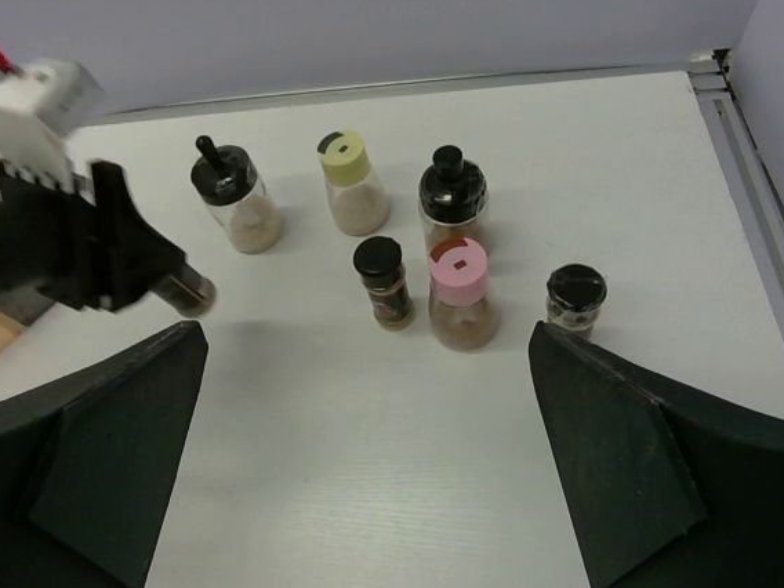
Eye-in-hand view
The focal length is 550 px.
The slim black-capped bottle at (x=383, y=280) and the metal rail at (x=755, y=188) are 16 inches apart.
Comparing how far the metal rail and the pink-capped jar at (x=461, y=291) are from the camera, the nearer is the pink-capped jar.
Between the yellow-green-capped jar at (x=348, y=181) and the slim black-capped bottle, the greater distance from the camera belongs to the yellow-green-capped jar.
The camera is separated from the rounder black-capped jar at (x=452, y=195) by 18 inches.
